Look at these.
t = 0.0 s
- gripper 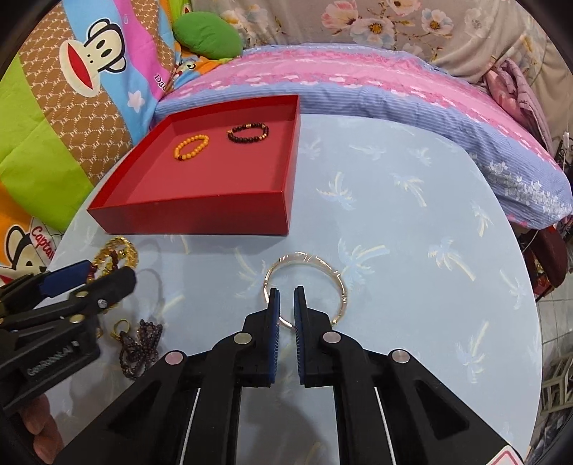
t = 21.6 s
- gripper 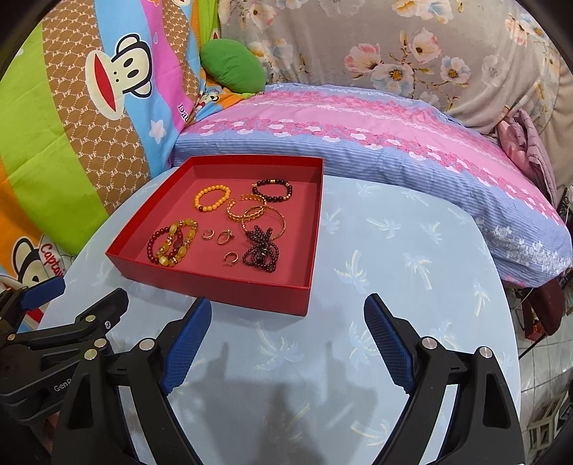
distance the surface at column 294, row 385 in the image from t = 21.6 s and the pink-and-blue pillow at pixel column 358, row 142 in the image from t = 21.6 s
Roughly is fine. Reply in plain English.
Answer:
Looks like 44 cm.
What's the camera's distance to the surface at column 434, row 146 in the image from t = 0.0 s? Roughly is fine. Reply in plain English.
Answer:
The depth is 27 cm.
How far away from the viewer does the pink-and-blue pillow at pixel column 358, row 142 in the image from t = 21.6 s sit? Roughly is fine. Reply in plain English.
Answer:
That's 42 cm.
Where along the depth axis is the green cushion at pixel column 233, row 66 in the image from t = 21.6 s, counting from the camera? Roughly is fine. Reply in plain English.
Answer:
Estimated at 66 cm.
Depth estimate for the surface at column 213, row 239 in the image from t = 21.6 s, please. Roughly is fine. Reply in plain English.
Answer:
Around 28 cm.
